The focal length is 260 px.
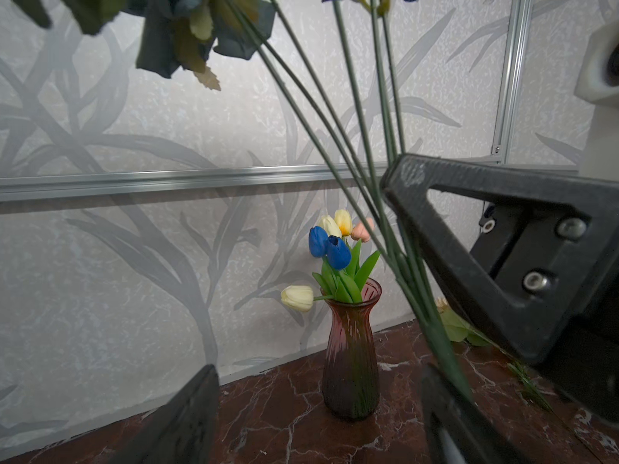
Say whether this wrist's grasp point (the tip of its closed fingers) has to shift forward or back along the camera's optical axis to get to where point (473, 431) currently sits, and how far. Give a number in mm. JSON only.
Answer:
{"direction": "back", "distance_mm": 33}

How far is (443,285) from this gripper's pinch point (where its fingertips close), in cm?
6.0

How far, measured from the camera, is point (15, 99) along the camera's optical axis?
36.5 cm

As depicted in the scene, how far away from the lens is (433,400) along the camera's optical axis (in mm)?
81

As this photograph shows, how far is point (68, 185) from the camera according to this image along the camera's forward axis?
0.379 meters

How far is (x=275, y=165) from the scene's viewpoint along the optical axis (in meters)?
0.522

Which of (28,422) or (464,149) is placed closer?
(28,422)

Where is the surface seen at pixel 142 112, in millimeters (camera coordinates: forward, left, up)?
(421, 263, 178)

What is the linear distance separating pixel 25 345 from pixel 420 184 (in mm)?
626

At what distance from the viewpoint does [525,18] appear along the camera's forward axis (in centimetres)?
63.2

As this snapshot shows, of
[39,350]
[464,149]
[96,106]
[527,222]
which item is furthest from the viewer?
[464,149]

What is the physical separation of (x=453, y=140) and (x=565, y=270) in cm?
71.2

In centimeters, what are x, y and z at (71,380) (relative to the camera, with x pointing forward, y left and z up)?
(46.8, 41.3, -24.1)

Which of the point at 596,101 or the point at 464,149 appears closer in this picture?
the point at 596,101

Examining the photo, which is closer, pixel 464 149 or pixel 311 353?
pixel 311 353

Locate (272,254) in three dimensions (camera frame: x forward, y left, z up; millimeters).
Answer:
(563, 77, -45)

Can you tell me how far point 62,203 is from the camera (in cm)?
40.9

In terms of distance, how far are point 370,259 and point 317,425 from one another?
0.914ft

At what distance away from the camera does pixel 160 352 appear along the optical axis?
51.6 cm

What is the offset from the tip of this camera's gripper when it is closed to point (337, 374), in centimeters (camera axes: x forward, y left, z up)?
(34.2, -4.4, -17.3)

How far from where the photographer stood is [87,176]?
0.381 meters

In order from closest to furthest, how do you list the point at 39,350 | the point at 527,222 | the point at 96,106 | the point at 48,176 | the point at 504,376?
the point at 527,222
the point at 48,176
the point at 96,106
the point at 39,350
the point at 504,376

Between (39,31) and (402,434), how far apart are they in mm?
760

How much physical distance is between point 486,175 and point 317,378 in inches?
21.21

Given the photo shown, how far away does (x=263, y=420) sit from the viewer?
45.6 cm

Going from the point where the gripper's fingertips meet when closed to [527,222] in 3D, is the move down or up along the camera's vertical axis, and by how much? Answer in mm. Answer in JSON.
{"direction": "up", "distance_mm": 54}

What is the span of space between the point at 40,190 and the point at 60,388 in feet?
1.067
